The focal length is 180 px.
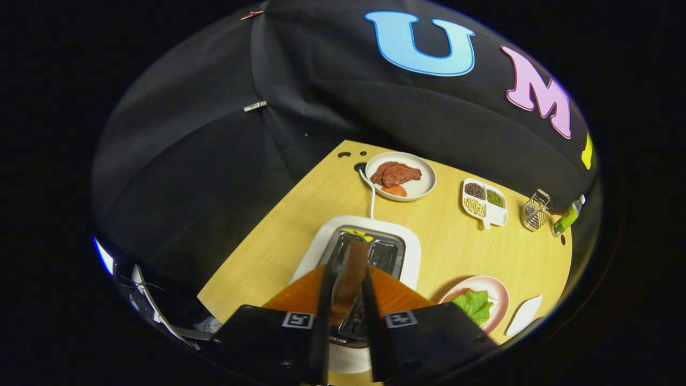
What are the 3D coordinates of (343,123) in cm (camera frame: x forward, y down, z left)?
(62.9, -34.3, 2.0)

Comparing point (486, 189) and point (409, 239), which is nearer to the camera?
point (409, 239)

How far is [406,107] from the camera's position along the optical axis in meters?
0.470

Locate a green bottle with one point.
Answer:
[566,219]

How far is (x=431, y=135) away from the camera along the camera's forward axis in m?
0.507

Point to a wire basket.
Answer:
(537, 209)

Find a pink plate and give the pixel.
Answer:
[496,284]

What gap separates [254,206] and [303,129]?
0.449 m

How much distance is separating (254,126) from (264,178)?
0.270 m

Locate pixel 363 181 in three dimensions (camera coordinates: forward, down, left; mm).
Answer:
(498, -61, -44)

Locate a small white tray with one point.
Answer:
(525, 314)

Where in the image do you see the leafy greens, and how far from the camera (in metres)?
(474,305), 0.204 metres

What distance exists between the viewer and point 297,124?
66.8 cm

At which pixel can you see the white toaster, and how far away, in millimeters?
(332, 236), 191 millimeters

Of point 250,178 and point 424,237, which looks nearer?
point 424,237

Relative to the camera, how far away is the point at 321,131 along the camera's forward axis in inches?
27.18

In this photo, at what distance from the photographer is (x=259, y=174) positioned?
2.267 ft

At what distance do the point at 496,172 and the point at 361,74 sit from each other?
611 mm

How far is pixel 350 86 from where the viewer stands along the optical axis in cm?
48.0

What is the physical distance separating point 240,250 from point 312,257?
1.025ft

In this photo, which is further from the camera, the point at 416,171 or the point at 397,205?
the point at 416,171

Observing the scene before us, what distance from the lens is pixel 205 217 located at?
52.1 centimetres

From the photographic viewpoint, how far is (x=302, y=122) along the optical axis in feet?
2.170
